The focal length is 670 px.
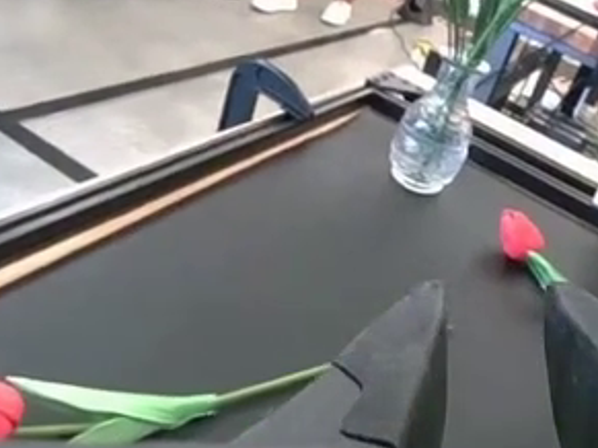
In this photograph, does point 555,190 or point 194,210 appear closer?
point 194,210

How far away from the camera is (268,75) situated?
679 millimetres

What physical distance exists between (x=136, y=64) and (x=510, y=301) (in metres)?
2.50

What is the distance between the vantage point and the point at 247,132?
62.0 cm

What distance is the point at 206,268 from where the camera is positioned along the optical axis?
485 millimetres

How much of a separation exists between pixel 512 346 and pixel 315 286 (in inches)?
6.05

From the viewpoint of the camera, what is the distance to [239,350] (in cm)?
42.8

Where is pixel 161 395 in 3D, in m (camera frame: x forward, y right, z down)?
(0.389, -0.072, 0.093)

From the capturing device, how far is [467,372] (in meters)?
0.45

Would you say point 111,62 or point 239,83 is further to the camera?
point 111,62

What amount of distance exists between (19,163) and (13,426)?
1862mm

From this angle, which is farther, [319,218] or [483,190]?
[483,190]

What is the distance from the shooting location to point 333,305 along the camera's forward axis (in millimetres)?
480

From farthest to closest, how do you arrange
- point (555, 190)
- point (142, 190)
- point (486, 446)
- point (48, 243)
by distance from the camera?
point (555, 190)
point (142, 190)
point (48, 243)
point (486, 446)

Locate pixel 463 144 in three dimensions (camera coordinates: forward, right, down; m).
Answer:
(0.624, 0.158, -0.076)

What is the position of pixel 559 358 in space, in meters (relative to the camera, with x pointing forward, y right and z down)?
(0.091, 0.037, 0.020)

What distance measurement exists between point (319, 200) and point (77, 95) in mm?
2071

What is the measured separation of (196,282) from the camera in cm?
47.0

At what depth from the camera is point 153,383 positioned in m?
0.40

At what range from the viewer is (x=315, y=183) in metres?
0.61

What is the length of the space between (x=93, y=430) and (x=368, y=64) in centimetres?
333.3

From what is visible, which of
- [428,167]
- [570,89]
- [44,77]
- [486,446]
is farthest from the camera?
[570,89]

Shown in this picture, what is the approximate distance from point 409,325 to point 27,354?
353 mm
